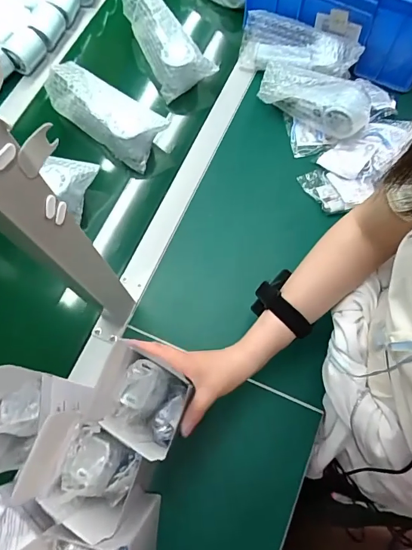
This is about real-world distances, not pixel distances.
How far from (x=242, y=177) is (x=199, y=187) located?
2.93 inches

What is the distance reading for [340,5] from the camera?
2.005 feet

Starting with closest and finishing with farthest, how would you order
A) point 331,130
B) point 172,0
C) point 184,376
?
point 184,376, point 331,130, point 172,0

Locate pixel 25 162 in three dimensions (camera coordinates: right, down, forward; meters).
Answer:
(-0.112, -0.070, 0.248)

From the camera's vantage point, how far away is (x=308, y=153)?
26.12 inches

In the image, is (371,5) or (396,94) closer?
(371,5)

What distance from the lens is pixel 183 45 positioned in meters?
0.661

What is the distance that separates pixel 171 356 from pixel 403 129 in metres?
0.520

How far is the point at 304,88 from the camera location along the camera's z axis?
0.624m

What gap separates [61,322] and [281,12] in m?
0.746

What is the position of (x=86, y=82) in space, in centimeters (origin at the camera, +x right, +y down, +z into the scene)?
(-19.4, -31.5, 64.4)

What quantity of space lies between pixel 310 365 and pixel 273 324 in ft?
0.446

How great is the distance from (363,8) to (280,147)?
0.236 metres

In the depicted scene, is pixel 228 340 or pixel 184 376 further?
pixel 228 340

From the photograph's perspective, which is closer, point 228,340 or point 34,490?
point 34,490

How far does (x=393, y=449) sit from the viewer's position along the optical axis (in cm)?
39.8

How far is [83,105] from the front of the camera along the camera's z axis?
0.642 meters

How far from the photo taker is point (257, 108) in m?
0.683

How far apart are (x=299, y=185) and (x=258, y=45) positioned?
0.863 ft

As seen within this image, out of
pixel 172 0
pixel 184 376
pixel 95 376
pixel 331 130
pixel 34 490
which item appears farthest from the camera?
pixel 172 0

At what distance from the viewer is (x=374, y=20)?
1.932 ft

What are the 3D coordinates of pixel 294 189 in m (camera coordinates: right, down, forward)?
(0.145, -0.141, 0.646)

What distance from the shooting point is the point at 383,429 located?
399mm
